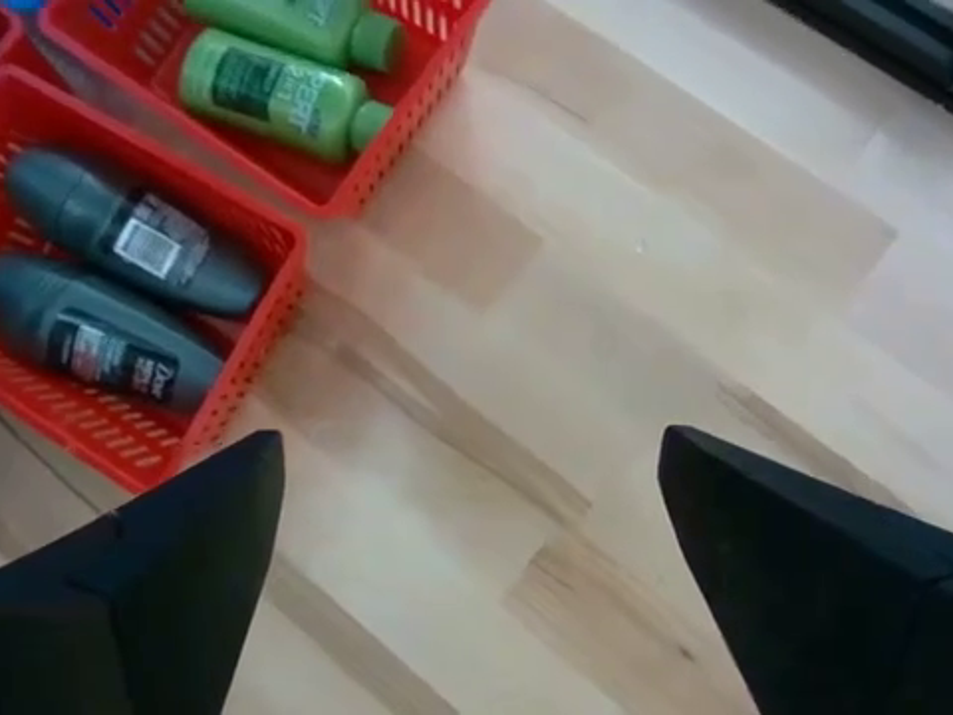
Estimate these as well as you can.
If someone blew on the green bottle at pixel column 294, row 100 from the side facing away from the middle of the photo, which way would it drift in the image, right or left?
Right.
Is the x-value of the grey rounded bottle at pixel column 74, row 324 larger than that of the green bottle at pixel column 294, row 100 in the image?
No.
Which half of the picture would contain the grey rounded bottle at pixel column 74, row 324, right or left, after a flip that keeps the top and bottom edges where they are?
Right.
